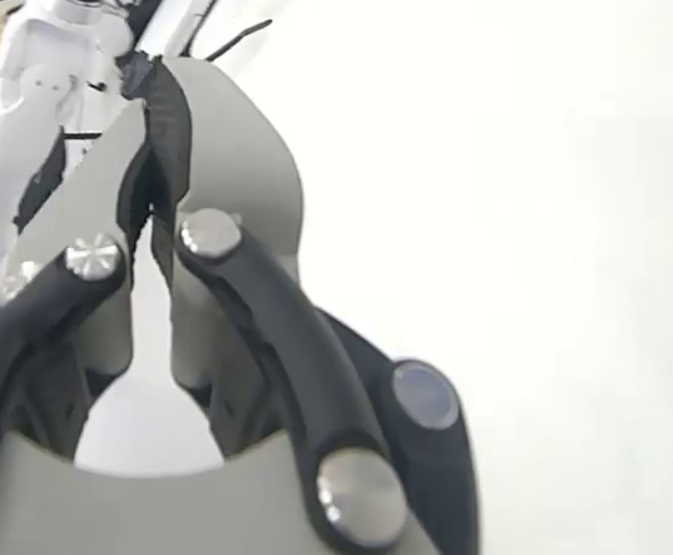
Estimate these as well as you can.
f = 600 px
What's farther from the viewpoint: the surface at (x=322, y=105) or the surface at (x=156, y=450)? the surface at (x=156, y=450)
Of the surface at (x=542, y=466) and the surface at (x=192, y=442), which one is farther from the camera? the surface at (x=192, y=442)
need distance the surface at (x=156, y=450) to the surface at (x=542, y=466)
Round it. about 0.36 m
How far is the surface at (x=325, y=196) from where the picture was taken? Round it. about 0.46 m
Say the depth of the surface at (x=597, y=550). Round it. about 0.31 m
